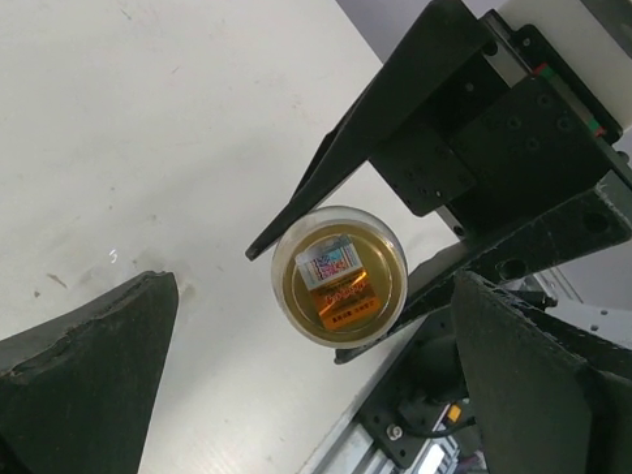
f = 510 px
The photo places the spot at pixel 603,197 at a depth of six inches.
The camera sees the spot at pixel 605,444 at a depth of three inches.
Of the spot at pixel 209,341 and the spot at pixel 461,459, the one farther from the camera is the spot at pixel 461,459.
